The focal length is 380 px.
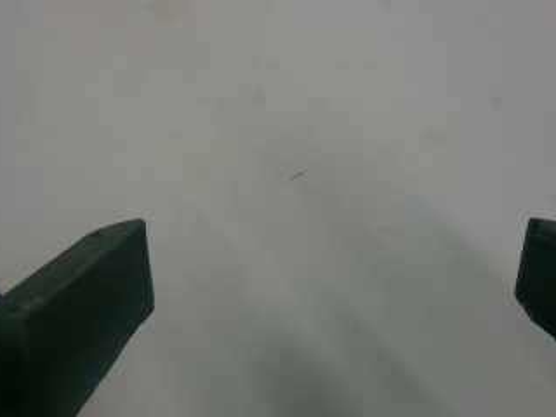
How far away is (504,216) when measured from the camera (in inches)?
6.23

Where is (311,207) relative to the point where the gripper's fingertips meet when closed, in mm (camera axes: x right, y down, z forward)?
(-1, -7, 52)

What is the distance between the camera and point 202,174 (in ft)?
0.567

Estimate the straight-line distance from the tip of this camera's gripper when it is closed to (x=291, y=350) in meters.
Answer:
0.053

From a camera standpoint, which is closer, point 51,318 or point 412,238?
point 51,318

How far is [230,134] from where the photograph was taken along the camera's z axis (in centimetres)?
18.3

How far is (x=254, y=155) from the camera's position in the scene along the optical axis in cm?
17.7

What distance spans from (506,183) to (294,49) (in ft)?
0.424

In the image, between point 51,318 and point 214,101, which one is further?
point 214,101

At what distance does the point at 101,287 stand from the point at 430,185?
140 millimetres

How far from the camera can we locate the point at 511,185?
165 mm

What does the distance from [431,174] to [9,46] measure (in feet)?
0.770

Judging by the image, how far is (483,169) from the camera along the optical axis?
169 mm

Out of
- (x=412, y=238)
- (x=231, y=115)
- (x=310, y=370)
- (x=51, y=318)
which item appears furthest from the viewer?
(x=231, y=115)

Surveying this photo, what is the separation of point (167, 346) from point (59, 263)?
0.257ft

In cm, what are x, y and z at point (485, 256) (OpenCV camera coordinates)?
(8.6, 2.0, 15.0)

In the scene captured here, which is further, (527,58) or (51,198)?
(527,58)

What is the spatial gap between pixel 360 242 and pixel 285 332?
0.155ft

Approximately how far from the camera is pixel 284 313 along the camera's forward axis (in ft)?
0.469

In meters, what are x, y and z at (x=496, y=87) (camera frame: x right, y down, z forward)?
(0.115, -0.064, 0.192)

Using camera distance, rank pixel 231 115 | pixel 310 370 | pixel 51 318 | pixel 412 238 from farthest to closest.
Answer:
1. pixel 231 115
2. pixel 412 238
3. pixel 310 370
4. pixel 51 318

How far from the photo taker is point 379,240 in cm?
15.5

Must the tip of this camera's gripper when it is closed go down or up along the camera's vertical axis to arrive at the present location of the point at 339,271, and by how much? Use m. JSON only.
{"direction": "down", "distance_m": 0.019}

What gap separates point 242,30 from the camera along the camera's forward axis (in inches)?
8.53

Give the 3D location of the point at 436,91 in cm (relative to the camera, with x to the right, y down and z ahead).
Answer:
(8.3, -6.1, 19.2)

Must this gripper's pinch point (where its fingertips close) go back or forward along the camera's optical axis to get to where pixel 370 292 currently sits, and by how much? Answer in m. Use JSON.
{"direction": "forward", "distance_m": 0.034}

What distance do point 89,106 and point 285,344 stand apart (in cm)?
15.0
